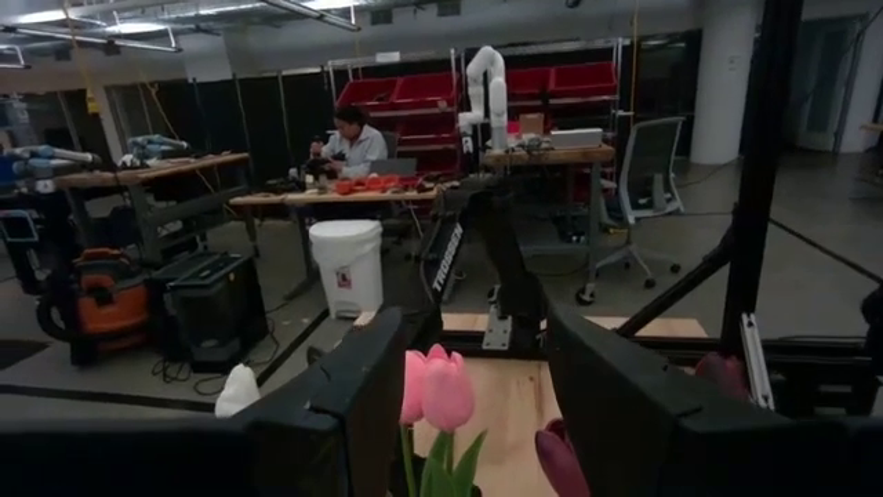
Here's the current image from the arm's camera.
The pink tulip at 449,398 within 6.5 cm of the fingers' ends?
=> no
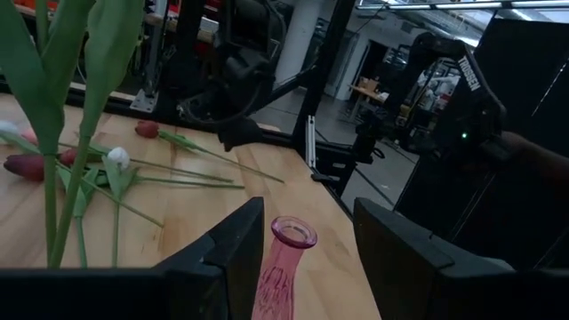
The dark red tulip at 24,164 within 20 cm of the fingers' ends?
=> no
